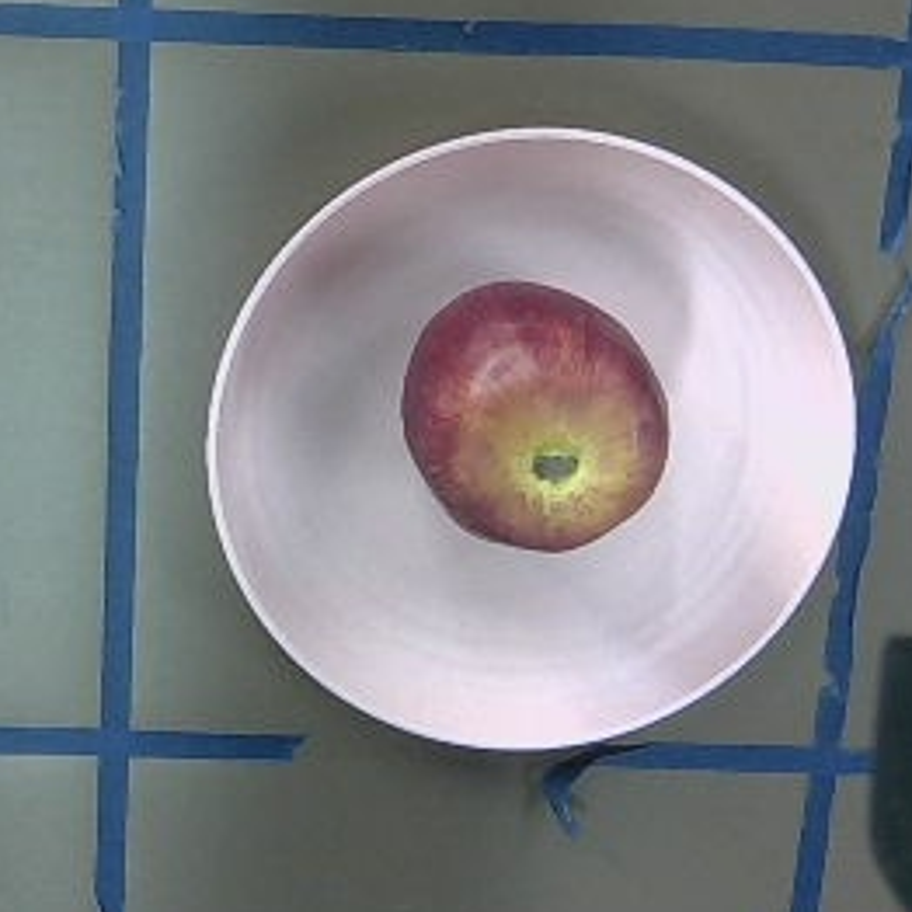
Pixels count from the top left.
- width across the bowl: 0.195 metres
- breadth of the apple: 0.068 metres
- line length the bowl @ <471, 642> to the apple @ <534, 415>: 0.116 metres
